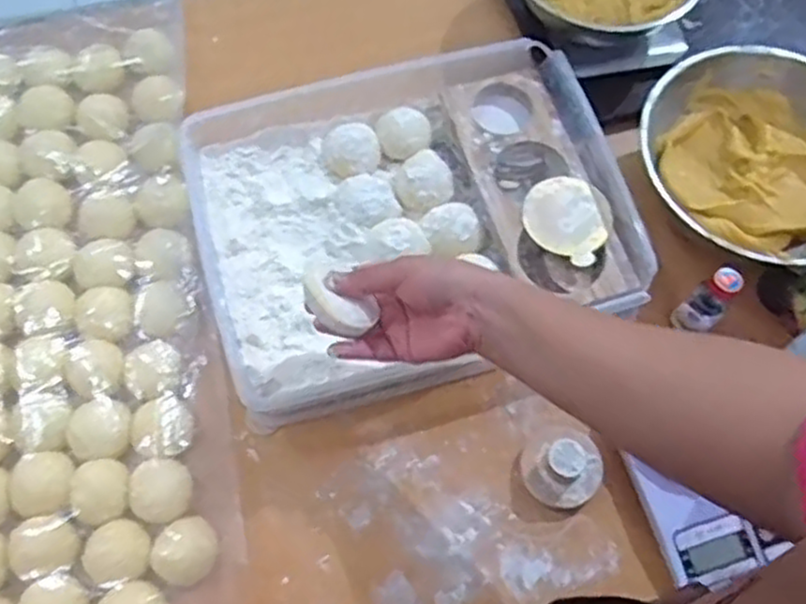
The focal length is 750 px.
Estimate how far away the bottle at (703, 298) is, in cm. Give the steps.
Edge pixels: (682, 329), (740, 272)
Physical span ≈ 6.7 cm
Span in the image = √((740 − 682)² + (329 − 272)²) = 81 px
Distance from the camera = focal length × physical span ÷ span in the image = 750 × 6.7 ÷ 81 = 62.0 cm
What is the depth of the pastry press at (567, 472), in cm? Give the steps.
Edge pixels: (519, 467), (603, 467)
Physical span ≈ 6.7 cm
Span in the image = 603 − 519 = 84 px
Distance from the camera = focal length × physical span ÷ span in the image = 750 × 6.7 ÷ 84 = 59.8 cm
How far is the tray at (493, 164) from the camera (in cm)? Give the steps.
Edge pixels: (204, 277), (619, 170)
Physical span ≈ 38.3 cm
Span in the image = √((619 − 204)² + (277 − 170)²) = 429 px
Distance from the camera = focal length × physical span ÷ span in the image = 750 × 38.3 ÷ 429 = 67.0 cm
